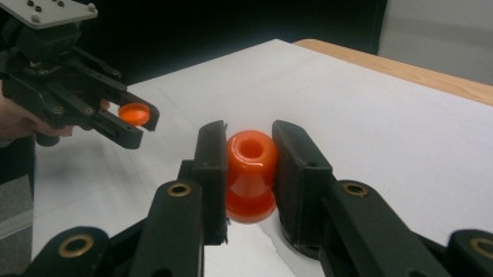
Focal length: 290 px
- The small orange plastic stamp at (134, 111) width, in centimetres?
= 2.5
